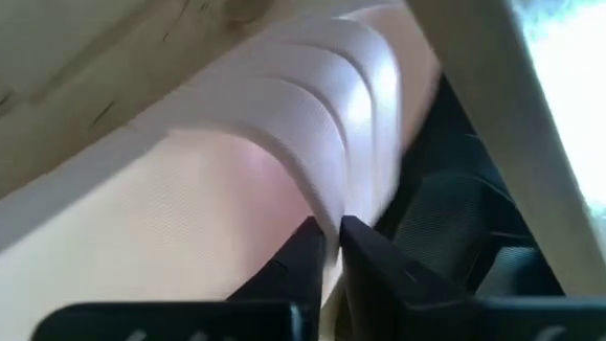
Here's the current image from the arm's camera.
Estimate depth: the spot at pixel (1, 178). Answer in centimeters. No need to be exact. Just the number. 13
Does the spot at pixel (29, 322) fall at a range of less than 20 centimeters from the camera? Yes
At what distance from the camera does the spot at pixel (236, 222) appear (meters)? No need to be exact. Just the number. 0.15
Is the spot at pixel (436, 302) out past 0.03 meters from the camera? Yes
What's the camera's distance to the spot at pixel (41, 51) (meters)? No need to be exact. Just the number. 0.13
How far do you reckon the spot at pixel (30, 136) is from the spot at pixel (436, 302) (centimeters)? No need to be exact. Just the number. 15
